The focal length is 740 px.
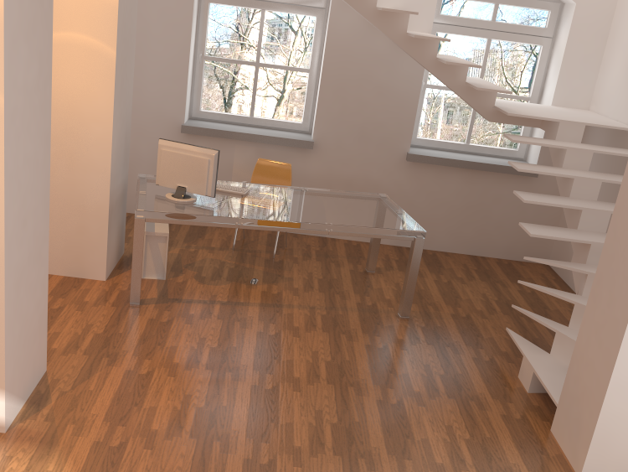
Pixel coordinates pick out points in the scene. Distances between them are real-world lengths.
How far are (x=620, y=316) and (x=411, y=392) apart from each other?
145cm

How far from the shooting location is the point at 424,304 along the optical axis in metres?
6.42

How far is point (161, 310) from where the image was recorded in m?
5.53

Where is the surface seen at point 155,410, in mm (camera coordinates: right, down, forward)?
(-917, 1007, 4219)

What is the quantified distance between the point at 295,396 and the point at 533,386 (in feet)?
5.55

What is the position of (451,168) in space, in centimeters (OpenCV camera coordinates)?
(140, -69, 769)

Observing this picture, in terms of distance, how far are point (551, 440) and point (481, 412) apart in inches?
17.5

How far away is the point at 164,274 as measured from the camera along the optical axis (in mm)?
6109

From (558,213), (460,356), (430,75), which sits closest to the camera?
(460,356)

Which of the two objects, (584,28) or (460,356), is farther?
(584,28)

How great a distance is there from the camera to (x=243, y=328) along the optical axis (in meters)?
5.45

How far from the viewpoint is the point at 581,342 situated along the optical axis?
442 centimetres

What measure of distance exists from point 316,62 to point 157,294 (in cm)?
316

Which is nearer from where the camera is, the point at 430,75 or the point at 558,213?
the point at 558,213

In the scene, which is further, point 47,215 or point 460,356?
point 460,356

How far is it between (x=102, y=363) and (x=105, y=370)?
10 centimetres

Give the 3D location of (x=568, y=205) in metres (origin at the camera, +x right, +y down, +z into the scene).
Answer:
(1.92, -0.22, 5.74)

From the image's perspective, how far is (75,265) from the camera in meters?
5.88

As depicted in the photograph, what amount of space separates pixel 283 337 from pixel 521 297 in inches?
104

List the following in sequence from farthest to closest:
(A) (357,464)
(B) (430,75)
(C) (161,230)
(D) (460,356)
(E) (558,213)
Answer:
(B) (430,75) > (E) (558,213) > (C) (161,230) > (D) (460,356) > (A) (357,464)

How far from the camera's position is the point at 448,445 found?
4.33 meters

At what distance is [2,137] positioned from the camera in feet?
10.9

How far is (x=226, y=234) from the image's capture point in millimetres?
7506
